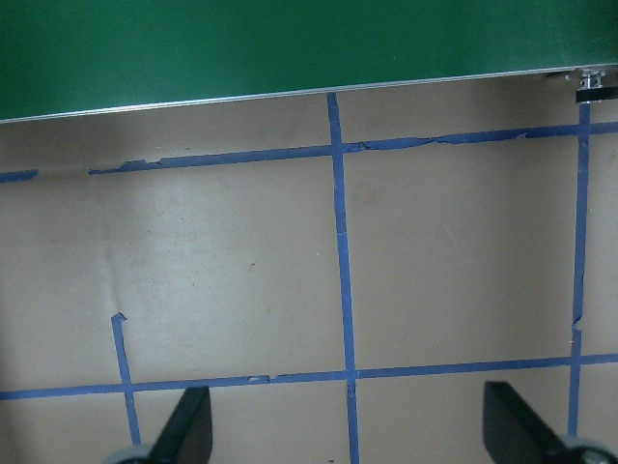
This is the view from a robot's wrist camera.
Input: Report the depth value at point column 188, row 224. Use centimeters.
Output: 46.1 cm.
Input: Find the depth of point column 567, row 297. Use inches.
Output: Maybe 18.4 in.
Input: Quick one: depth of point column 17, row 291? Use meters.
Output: Depth: 0.478 m.
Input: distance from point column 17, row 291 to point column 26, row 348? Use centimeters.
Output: Around 6.6 cm, point to point.
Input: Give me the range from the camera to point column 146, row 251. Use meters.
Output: 0.467 m.
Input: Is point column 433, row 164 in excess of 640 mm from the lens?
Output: no
